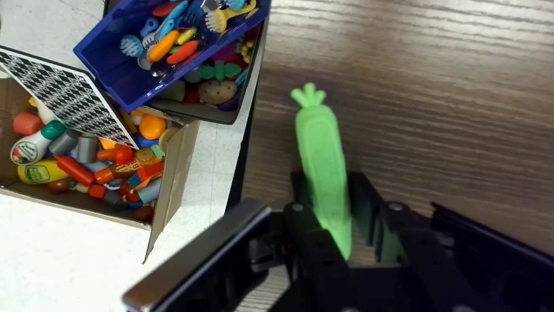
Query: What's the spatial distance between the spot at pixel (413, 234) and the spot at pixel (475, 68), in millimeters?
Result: Roughly 103 millimeters.
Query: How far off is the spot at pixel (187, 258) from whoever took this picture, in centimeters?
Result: Roughly 10 centimeters.
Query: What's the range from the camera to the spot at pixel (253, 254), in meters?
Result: Roughly 0.12 meters.
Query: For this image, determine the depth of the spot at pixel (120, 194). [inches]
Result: Roughly 34 inches.
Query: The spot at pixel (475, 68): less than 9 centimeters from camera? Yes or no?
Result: No.
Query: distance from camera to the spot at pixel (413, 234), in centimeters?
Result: Roughly 11 centimeters.
